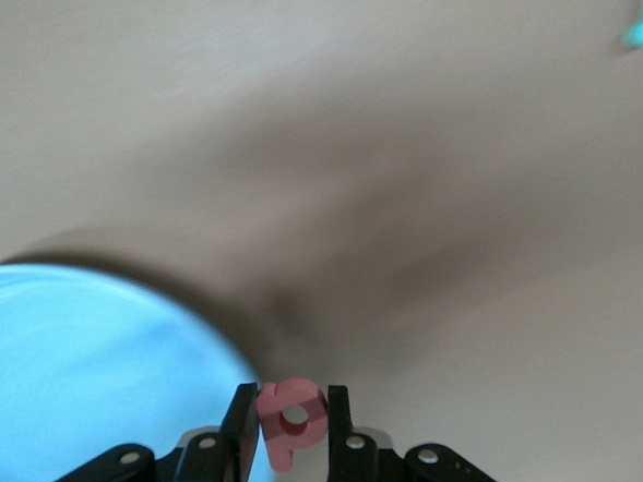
[request] If you measured straight from the blue plate seen at x=74, y=376 to the spot at x=564, y=7 with a ruler, what would you get?
A) 28 cm B) 19 cm
[reply] A
[request] Camera-to-blue plate seen at x=74, y=376 range?
A) 21 cm B) 13 cm
[reply] A
[request] Which has more distance from the camera: the spot at x=55, y=87 or the spot at x=55, y=346?
A) the spot at x=55, y=346 B) the spot at x=55, y=87
[reply] A
